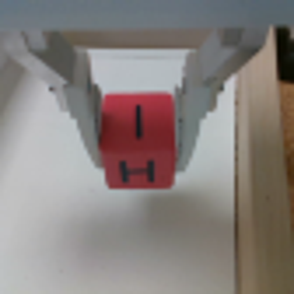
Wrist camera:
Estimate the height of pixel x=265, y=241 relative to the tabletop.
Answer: 0.06m
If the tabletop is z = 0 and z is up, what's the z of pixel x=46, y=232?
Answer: 0.00m
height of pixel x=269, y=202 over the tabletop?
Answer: 0.06m
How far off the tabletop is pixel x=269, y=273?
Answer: 0.06m
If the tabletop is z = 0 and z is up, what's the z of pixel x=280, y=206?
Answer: 0.06m
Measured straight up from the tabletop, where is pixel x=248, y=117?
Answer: 0.06m
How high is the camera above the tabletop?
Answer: 0.21m
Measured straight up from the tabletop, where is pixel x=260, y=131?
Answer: 0.06m
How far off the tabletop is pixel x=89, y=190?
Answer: 0.00m
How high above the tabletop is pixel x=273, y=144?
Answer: 0.06m
